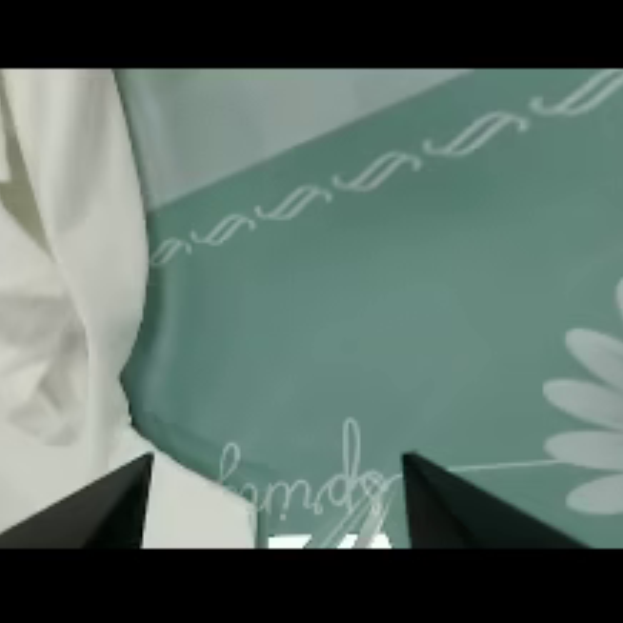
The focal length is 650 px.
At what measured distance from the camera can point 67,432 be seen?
0.365 m

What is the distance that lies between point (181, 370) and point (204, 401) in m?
0.019

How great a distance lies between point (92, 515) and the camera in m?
0.142

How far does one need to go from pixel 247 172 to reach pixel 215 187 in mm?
17

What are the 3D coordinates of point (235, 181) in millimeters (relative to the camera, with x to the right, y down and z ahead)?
(-31, -53, 269)

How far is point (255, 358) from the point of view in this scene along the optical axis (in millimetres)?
294

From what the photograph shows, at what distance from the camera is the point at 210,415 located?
31.6 cm

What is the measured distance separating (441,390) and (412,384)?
0.038 ft

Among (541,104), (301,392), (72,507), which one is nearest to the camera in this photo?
(72,507)

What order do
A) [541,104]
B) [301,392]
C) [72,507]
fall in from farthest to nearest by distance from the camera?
[301,392] → [541,104] → [72,507]

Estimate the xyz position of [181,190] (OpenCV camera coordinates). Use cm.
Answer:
(-5.6, -5.3, 28.4)

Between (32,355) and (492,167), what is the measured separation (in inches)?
10.22

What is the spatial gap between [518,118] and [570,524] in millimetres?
148

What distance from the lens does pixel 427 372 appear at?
257 millimetres

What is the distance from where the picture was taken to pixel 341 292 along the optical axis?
0.870ft

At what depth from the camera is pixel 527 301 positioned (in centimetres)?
23.3

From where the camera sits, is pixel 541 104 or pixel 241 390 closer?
pixel 541 104

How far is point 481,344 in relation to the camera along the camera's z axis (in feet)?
0.803

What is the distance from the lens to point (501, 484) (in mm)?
256

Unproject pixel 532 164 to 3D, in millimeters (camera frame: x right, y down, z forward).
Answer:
(70, -47, 217)

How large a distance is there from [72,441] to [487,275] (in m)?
0.252

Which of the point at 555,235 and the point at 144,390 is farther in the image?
the point at 144,390

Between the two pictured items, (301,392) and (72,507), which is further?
(301,392)
